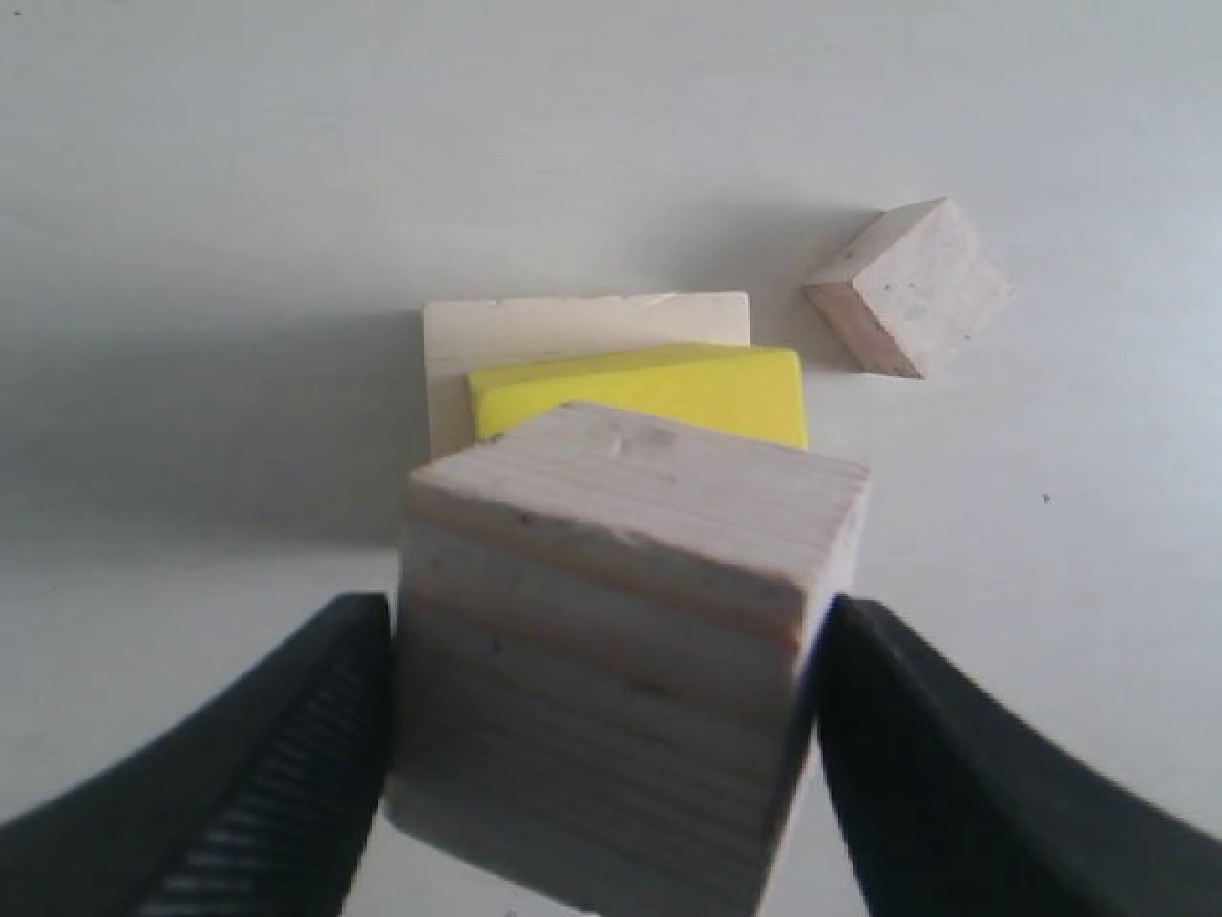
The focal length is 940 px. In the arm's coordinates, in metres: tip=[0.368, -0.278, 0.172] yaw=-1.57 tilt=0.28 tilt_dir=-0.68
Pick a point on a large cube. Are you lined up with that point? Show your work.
Large cube: at (621, 574)
Where the gripper would land: (620, 666)
Gap right in the picture ≈ -0.004 m
Gap up in the picture ≈ 0.019 m
Picture right, in the arm's axes = (cos(yaw), sin(yaw)) = (cos(-1.57), sin(-1.57)) = (0.001, -1.000)
Picture up, in the arm's axes = (-sin(yaw), cos(yaw)) = (1.000, 0.001)
Move = gap right * picture right + gap up * picture up = -0.004 * (0.001, -1.000) + 0.019 * (1.000, 0.001) = (0.019, 0.004) m
New position = tip + move = (0.368, -0.278) + (0.019, 0.004) = (0.387, -0.274) m
Distance to move = sqrt(0.019^2 + 0.004^2) = 0.019 m
Lined up (within 0.02 m)? 0.019 < 0.02, so yes
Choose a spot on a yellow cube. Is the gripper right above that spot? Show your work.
Yellow cube: at (715, 386)
Where the gripper would land: (620, 666)
Gap right in the picture ≈ 0.027 m
Gap up in the picture ≈ 0.030 m
Picture right, in the arm's axes = (cos(yaw), sin(yaw)) = (cos(-1.57), sin(-1.57)) = (0.001, -1.000)
Picture up, in the arm's axes = (-sin(yaw), cos(yaw)) = (1.000, 0.001)
Move = gap right * picture right + gap up * picture up = 0.027 * (0.001, -1.000) + 0.030 * (1.000, 0.001) = (0.030, -0.027) m
New position = tip + move = (0.368, -0.278) + (0.030, -0.027) = (0.398, -0.305) m
Distance to move = sqrt(0.030^2 + (-0.027)^2) = 0.040 m
Lined up (within 0.02 m)? 0.040 >= 0.02, so no
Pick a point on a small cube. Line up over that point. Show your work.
Small cube: at (913, 287)
Where the gripper would land: (620, 666)
Gap right in the picture ≈ 0.117 m
Gap up in the picture ≈ 0.046 m
Picture right, in the arm's axes = (cos(yaw), sin(yaw)) = (cos(-1.57), sin(-1.57)) = (0.001, -1.000)
Picture up, in the arm's axes = (-sin(yaw), cos(yaw)) = (1.000, 0.001)
Move = gap right * picture right + gap up * picture up = 0.117 * (0.001, -1.000) + 0.046 * (1.000, 0.001) = (0.046, -0.117) m
New position = tip + move = (0.368, -0.278) + (0.046, -0.117) = (0.414, -0.395) m
Distance to move = sqrt(0.046^2 + (-0.117)^2) = 0.126 m
Already lined up (within 0.02 m)? 0.126 >= 0.02, so no
